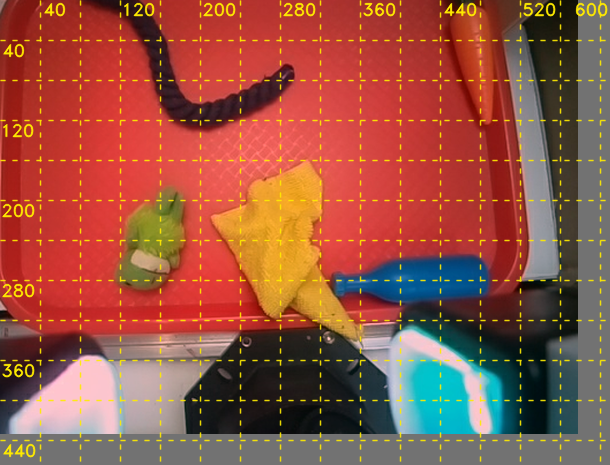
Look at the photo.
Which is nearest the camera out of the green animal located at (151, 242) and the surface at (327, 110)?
The green animal located at (151, 242) is closest.
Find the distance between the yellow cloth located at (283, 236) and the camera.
Depth: 25.8 cm.
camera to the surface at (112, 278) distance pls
Maybe 27.9 cm.
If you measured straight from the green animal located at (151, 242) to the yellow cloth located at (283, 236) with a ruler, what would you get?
~9.1 cm
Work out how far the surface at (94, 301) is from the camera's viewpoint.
Around 27.6 cm.
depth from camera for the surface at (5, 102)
It's roughly 27.4 cm from the lens.
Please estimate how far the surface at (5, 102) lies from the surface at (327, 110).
25.7 cm
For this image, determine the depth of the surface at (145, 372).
Looks like 27.1 cm.
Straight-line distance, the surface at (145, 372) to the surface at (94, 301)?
6.6 cm
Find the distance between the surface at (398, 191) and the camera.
Roughly 30.8 cm from the viewpoint.
